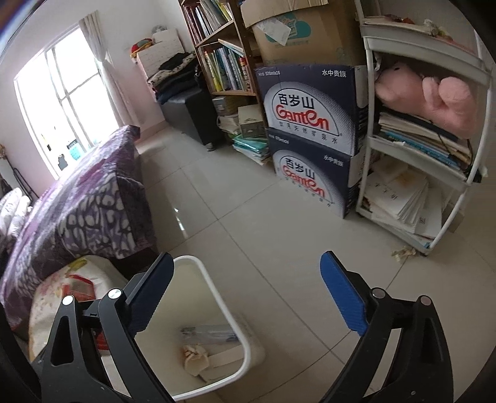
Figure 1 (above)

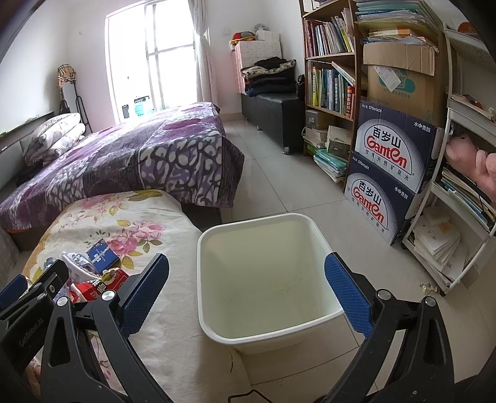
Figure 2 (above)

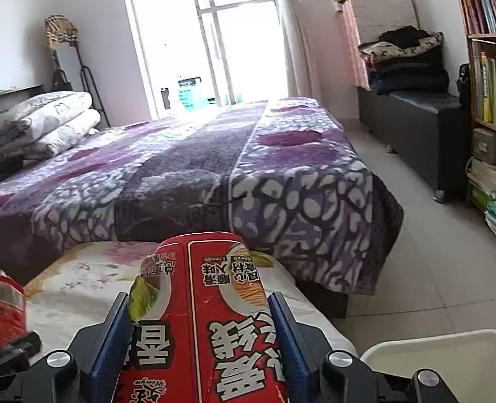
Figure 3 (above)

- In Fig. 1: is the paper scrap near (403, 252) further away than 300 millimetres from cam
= Yep.
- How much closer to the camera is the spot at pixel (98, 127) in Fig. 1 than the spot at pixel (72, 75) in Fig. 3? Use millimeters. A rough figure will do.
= 589
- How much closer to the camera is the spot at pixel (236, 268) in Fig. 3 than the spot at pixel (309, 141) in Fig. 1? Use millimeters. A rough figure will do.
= 420
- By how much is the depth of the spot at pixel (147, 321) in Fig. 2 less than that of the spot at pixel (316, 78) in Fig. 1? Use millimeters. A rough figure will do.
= 164
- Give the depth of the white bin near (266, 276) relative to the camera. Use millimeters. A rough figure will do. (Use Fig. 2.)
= 456
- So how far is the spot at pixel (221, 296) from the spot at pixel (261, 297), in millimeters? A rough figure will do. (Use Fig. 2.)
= 118
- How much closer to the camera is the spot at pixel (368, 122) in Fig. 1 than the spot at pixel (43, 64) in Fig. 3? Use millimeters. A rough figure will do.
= 1770
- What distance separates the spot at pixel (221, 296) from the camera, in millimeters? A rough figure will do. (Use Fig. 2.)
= 390
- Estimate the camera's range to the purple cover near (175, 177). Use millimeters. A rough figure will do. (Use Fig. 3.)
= 674
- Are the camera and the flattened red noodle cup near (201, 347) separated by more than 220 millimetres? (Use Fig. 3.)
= Nope.
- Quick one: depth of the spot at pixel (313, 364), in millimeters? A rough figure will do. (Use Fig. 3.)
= 75
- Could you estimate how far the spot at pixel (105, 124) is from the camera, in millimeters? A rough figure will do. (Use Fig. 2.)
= 1995
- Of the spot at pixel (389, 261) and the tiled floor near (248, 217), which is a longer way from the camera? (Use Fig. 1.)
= tiled floor near (248, 217)
